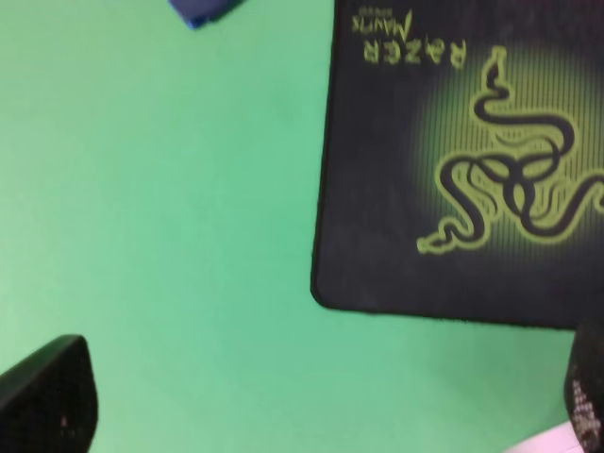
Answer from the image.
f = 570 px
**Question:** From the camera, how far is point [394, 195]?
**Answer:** That's 406 millimeters.

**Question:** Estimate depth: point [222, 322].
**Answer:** Maybe 409 millimeters.

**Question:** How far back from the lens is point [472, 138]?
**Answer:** Estimated at 406 millimeters.

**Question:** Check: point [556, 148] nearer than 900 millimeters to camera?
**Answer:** Yes.

